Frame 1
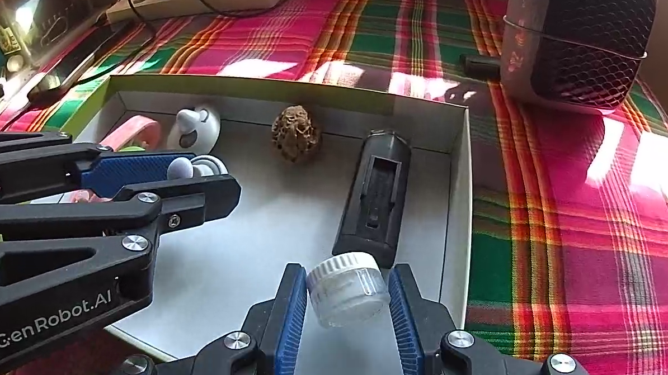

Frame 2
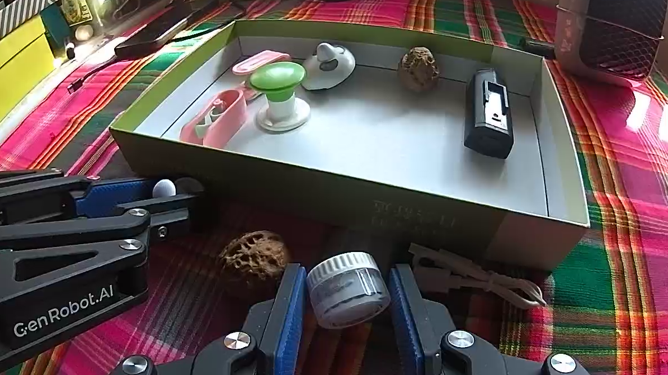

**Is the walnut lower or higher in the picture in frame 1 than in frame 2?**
lower

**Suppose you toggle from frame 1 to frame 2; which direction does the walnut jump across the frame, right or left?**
right

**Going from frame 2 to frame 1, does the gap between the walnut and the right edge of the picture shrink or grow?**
grow

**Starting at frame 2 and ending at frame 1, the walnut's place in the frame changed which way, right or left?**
left

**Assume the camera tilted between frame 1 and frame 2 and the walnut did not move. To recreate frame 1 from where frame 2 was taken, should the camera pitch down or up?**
up

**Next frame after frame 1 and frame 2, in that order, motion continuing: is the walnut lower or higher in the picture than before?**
higher

